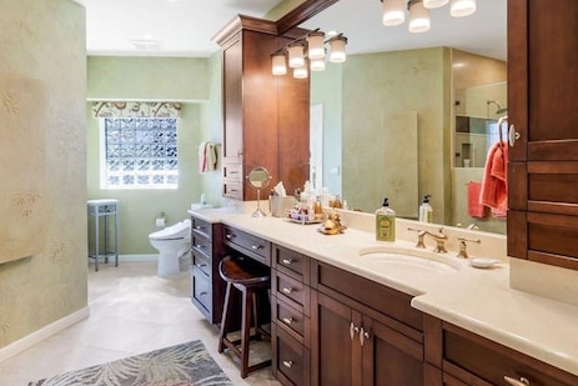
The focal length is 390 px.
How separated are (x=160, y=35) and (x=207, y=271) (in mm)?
2511

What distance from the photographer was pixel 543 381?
970 mm

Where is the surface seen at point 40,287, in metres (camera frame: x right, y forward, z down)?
(-1.87, 2.88, 0.71)

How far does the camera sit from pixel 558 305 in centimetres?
120

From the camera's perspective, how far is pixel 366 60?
7.80 ft

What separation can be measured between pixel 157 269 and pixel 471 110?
4.05m

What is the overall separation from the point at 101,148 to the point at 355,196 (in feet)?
12.8

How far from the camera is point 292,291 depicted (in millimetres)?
2030

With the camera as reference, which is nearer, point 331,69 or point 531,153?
point 531,153

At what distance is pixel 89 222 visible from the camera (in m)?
4.95

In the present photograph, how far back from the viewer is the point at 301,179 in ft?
10.3

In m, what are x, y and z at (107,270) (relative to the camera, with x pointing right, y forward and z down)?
(-2.24, 4.75, 0.95)

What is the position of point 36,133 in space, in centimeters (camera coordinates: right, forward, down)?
(-179, 265, -43)

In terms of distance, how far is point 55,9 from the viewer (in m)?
2.86

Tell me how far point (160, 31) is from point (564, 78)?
361 cm

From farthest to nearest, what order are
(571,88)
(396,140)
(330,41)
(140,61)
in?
(140,61) > (330,41) > (396,140) > (571,88)

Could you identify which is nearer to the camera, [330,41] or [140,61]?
[330,41]

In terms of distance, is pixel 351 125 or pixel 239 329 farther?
pixel 239 329

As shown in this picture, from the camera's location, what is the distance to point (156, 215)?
521 centimetres

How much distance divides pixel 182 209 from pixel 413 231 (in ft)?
12.6

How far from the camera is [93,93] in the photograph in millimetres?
4527

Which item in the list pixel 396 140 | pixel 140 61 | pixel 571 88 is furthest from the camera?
pixel 140 61

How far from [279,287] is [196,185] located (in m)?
3.44
